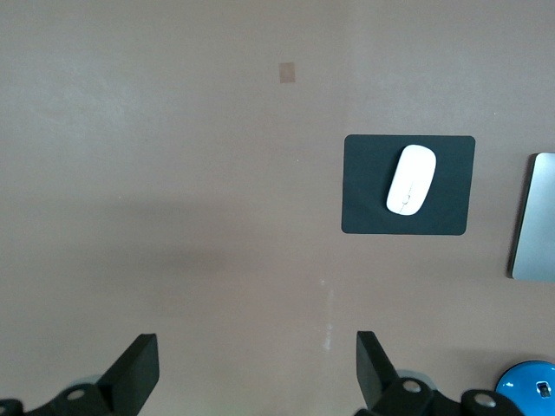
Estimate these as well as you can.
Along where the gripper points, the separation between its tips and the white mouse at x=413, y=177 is 14.5in.
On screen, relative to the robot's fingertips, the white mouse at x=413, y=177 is higher.
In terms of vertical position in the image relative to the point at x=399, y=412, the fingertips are further up.
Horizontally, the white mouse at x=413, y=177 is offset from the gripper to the right.
